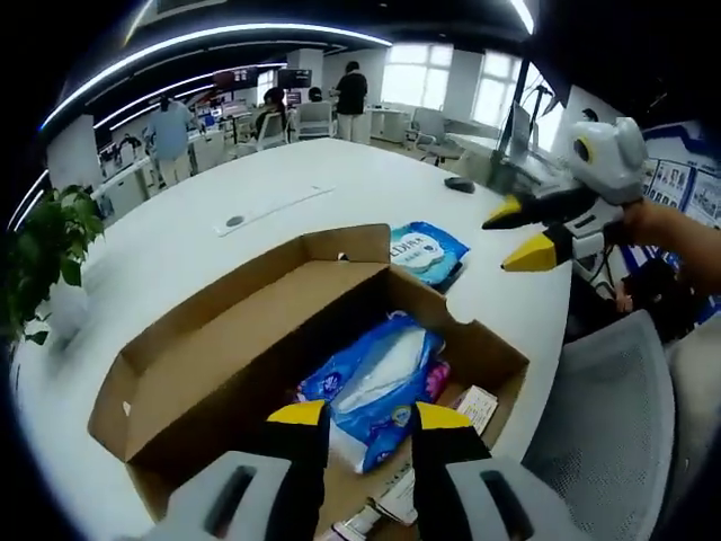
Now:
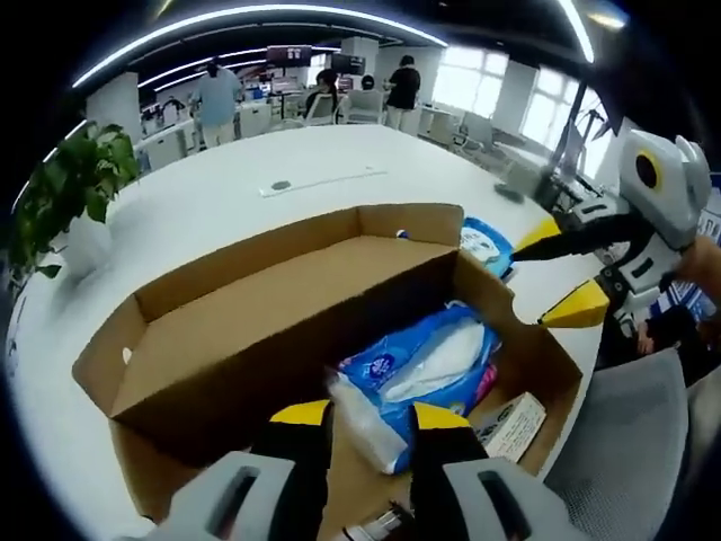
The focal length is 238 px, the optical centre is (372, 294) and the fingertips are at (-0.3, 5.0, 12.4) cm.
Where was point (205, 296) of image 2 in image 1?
[182, 344]
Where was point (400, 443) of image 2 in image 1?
[361, 446]
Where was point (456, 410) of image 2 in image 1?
[403, 413]
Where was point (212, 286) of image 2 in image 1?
[186, 334]
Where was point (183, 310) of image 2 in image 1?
[165, 360]
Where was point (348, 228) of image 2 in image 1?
[297, 256]
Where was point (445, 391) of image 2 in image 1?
[390, 396]
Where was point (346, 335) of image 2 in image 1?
[302, 358]
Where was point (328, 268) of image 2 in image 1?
[281, 299]
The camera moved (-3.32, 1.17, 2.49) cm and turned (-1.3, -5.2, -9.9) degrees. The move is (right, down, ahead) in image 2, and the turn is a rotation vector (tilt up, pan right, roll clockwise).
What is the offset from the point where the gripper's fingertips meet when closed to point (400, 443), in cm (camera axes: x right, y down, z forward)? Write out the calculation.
In image 1: (361, 446)
Lens distortion: too large to triangulate
Estimated depth: about 13.4 cm
Right of the camera: about 1.9 cm
Down from the camera: about 9.8 cm
From the fingertips = (right, down, depth) - fingertips = (1.9, 9.8, 13.4) - (-0.3, 5.0, 12.4) = (2.2, 4.8, 1.0) cm
Between the fingers? no
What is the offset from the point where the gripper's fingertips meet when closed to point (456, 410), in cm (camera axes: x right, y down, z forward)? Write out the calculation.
In image 1: (403, 413)
Lens distortion: too large to triangulate
Estimated depth: about 13.7 cm
Right of the camera: about 5.6 cm
Down from the camera: about 7.7 cm
From the fingertips = (right, down, depth) - fingertips = (5.6, 7.7, 13.7) - (-0.3, 5.0, 12.4) = (5.9, 2.7, 1.3) cm
Between the fingers? no
